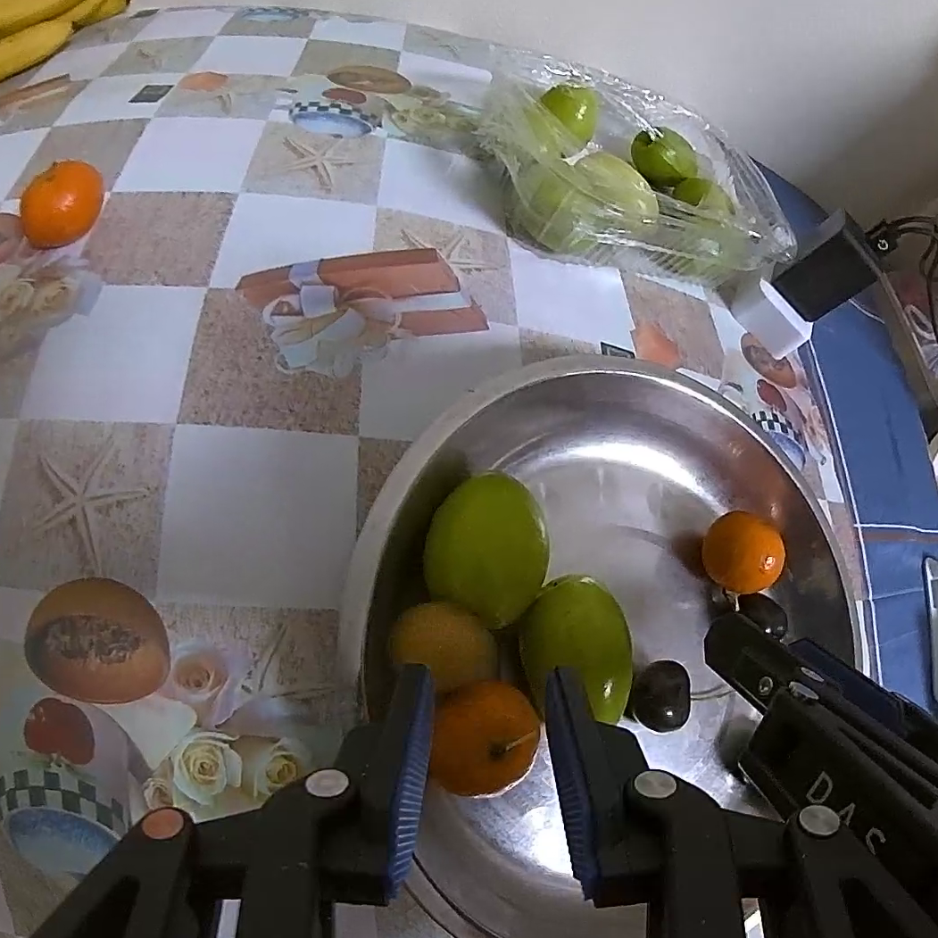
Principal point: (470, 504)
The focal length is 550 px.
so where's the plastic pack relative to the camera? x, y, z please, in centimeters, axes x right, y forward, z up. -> (3.8, 22.0, 15.2)
